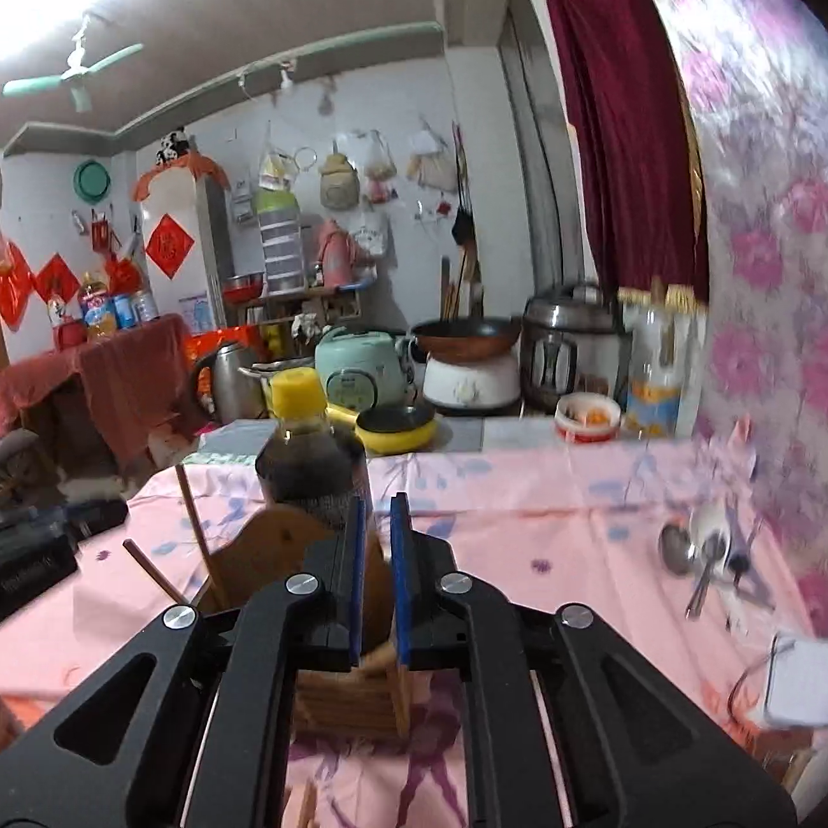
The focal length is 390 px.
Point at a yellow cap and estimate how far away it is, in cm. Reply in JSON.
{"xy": [299, 398], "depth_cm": 23.5}
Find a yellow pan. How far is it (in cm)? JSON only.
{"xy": [387, 429], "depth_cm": 69.3}
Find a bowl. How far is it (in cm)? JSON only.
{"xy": [571, 409], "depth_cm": 63.1}
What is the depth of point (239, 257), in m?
2.44
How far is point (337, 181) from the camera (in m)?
2.11
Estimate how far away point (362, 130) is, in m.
2.00
